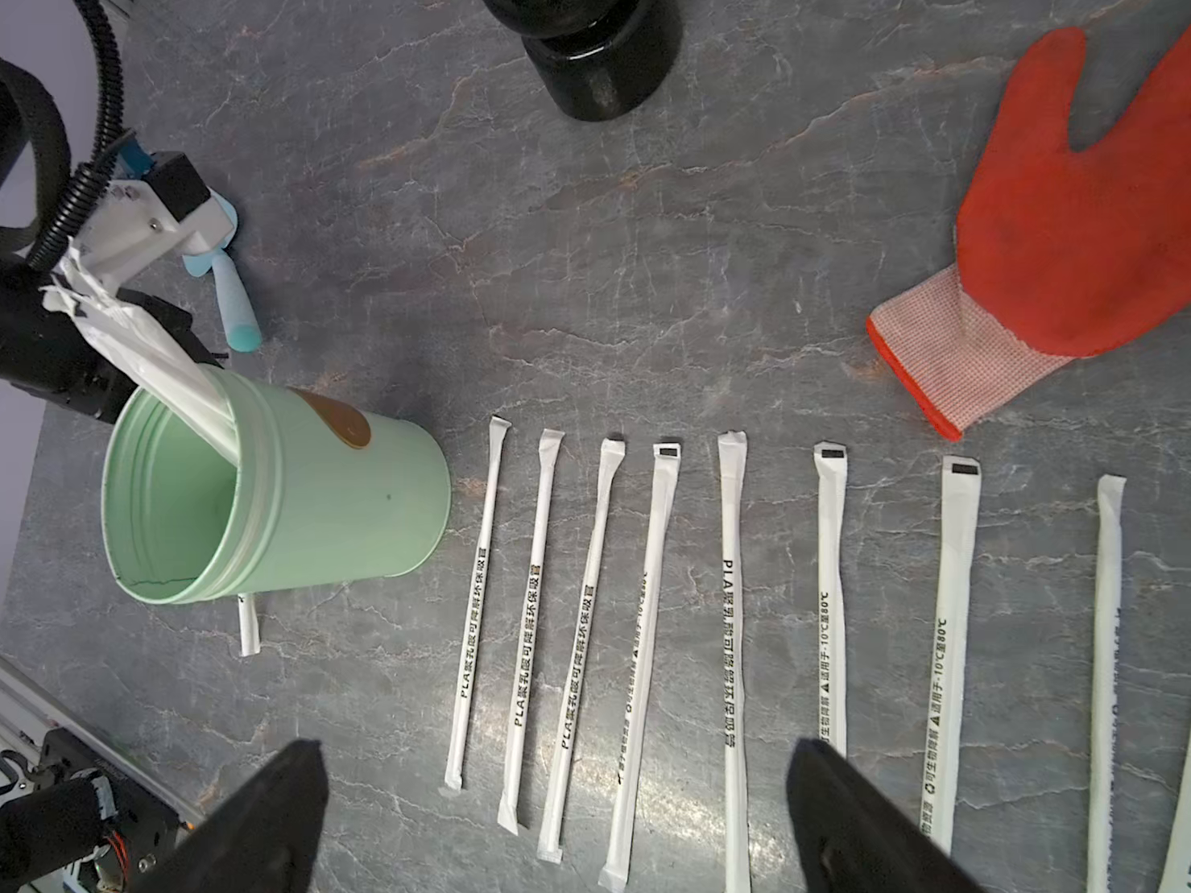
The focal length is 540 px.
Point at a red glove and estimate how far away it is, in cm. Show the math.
Pixel: (1111, 215)
Opposite edges: (1018, 62), (1181, 308)
Span in the image = √((1181 - 1018)² + (308 - 62)²) = 295 px
Physical span ≈ 12.9 cm
Depth = focal length × physical span / span in the image = 540 × 12.9 / 295 = 23.6 cm
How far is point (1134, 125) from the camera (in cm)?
23.2
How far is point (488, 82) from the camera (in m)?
0.39
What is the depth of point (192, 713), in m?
0.46
